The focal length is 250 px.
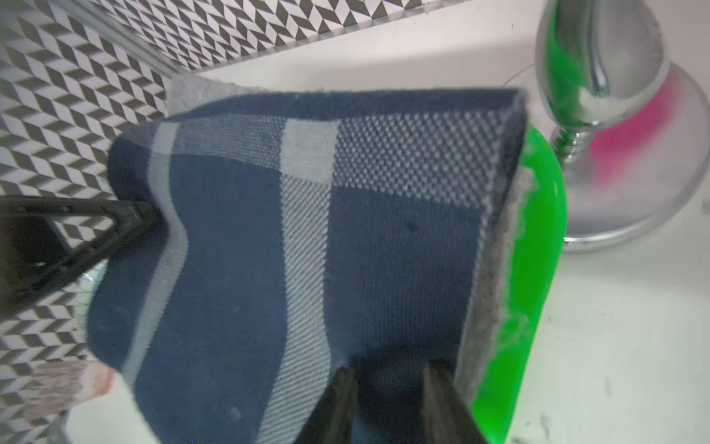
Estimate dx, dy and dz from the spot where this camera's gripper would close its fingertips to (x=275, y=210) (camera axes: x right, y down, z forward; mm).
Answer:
(-40, -57, 10)

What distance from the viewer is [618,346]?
168 millimetres

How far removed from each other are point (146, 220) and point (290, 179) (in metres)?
0.137

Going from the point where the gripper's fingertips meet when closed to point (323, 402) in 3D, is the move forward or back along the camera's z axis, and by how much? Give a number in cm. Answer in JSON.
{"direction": "back", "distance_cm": 2.4}

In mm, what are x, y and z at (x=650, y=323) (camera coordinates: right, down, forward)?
(194, 61, 164)

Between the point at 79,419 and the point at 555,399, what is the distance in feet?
2.429

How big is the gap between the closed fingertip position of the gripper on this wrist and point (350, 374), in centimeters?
1.6

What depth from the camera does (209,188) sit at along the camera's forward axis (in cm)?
13.1

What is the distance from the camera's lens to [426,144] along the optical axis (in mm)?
69

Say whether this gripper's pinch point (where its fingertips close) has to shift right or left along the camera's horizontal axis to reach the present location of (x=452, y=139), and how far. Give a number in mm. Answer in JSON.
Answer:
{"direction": "right", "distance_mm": 20}

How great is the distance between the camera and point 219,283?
137mm

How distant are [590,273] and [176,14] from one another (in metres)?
0.647

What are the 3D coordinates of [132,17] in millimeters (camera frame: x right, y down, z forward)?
(-414, -356, 455)

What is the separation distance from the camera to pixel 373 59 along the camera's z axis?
0.306 m

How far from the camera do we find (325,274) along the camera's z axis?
0.092 meters

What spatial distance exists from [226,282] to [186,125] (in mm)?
86

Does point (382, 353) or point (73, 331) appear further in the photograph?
point (73, 331)

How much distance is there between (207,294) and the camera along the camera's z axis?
0.465ft

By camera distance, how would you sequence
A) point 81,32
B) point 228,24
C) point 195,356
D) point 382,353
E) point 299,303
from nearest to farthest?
point 382,353 < point 299,303 < point 195,356 < point 228,24 < point 81,32

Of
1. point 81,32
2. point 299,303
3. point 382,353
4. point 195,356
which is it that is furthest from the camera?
point 81,32

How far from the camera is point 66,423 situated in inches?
18.54

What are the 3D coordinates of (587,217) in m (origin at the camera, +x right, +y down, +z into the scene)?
(0.163, -0.005, 0.176)

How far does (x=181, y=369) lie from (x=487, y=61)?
0.338m

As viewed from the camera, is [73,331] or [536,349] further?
[73,331]

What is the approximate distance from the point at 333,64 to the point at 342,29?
6.4 cm

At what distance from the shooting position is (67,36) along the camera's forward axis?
18.85 inches

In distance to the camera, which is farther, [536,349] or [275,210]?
[536,349]
